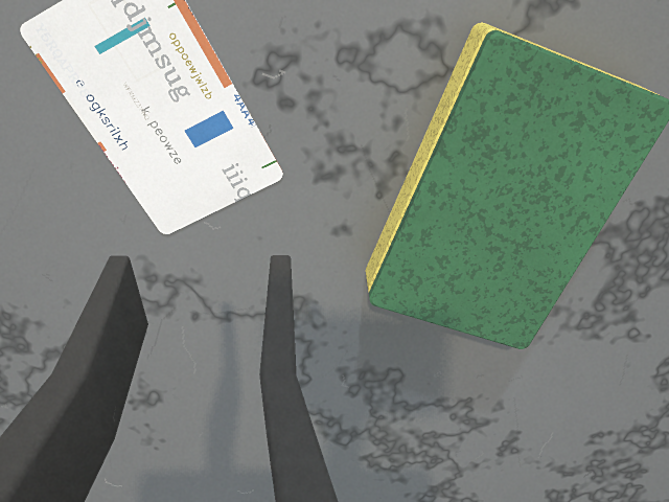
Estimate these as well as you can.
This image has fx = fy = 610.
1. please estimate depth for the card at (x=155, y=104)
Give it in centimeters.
roughly 21.2 cm
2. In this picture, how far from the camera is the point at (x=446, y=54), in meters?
roughly 0.208 m
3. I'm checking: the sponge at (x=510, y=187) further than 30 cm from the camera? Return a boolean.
false
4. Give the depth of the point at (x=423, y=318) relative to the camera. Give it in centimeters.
roughly 22.8 cm
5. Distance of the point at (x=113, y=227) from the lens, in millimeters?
roughly 234 mm
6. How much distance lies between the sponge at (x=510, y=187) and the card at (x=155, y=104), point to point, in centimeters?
roughly 12.6 cm
